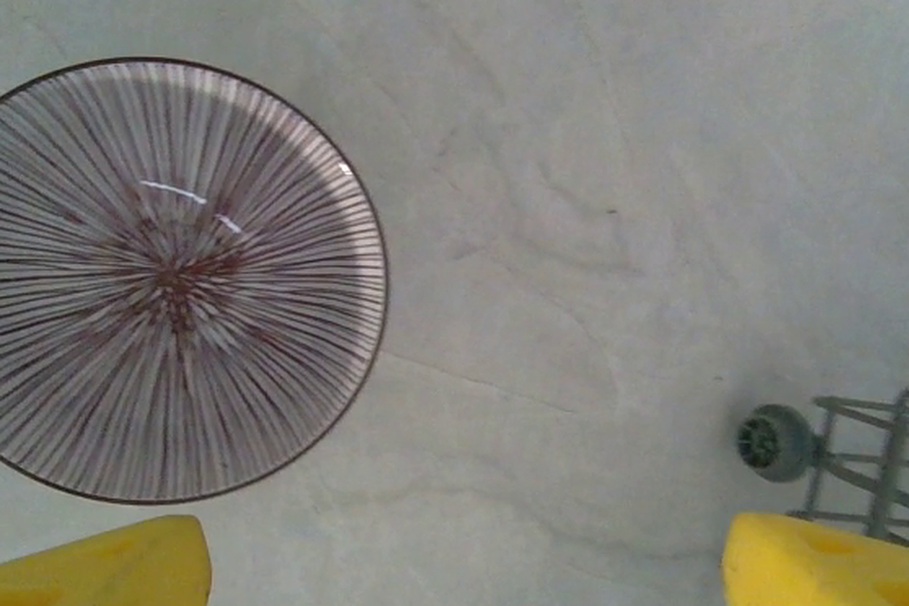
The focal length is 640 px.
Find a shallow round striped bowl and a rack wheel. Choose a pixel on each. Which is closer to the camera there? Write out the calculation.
Shallow round striped bowl: pixel (160, 282), depth: about 20.4 cm
Rack wheel: pixel (772, 442), depth: about 29.1 cm
Comparison: 20.4 < 29.1
Closer: shallow round striped bowl
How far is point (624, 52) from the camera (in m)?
0.27
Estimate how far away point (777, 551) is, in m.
0.08
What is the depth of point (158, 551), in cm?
8.0
